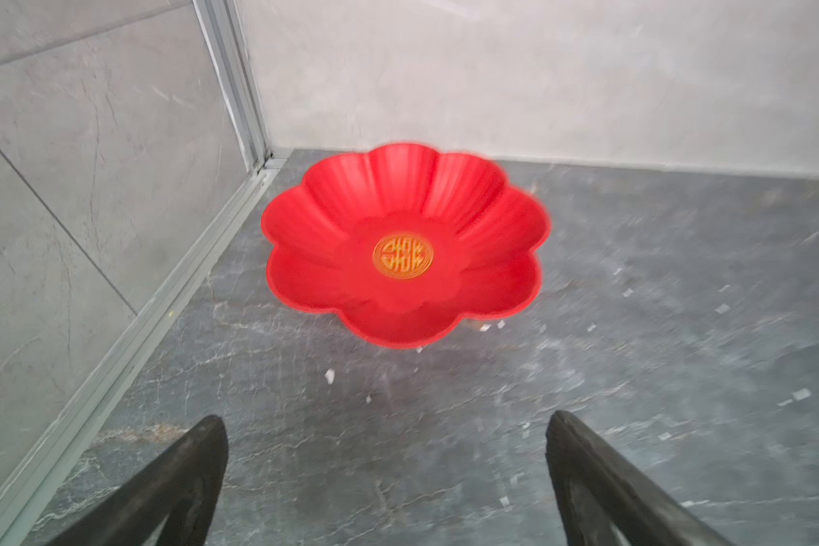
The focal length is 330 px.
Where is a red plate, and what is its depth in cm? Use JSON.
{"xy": [325, 229], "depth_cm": 34.1}
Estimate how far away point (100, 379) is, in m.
0.30
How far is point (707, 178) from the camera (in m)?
0.42
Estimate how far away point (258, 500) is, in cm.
19.4
